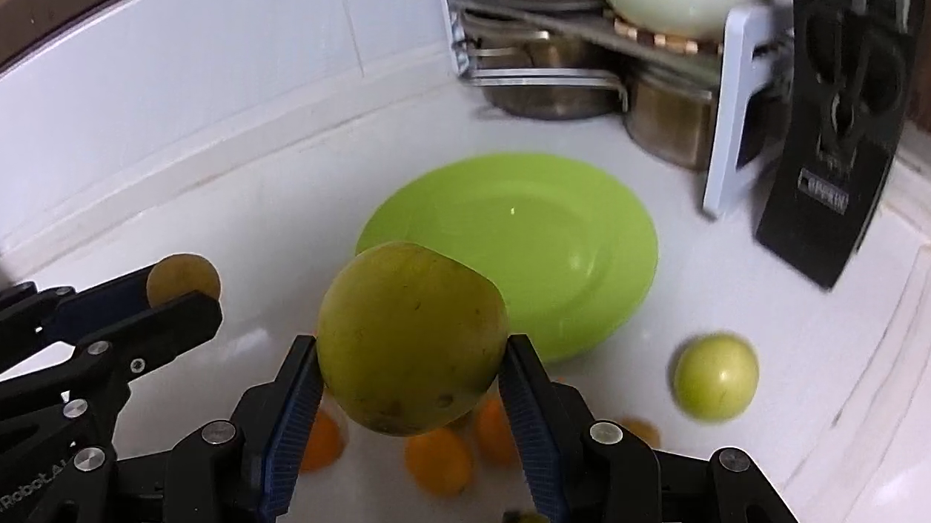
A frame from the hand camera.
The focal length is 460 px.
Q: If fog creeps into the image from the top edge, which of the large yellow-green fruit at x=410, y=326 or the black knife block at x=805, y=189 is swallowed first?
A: the black knife block
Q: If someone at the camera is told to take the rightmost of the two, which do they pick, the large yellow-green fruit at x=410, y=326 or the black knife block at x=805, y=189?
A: the black knife block
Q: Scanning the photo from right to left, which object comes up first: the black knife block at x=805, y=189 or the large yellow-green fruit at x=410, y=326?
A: the black knife block
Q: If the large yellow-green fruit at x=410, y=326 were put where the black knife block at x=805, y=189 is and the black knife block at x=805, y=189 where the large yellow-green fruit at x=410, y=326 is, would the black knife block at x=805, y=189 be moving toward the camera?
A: yes
